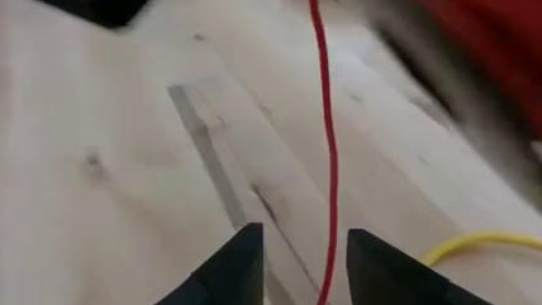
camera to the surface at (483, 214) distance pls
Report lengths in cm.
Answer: Maybe 18.2 centimeters.
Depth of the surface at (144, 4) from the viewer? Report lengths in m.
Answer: The surface at (144, 4) sits about 0.145 meters away.
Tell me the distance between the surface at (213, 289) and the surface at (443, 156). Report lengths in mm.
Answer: 176 millimeters
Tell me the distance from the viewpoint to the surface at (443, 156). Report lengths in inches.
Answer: Approximately 8.3 inches.
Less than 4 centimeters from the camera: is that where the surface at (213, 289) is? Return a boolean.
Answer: False
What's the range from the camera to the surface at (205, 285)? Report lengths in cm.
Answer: 6.9 centimeters from the camera.
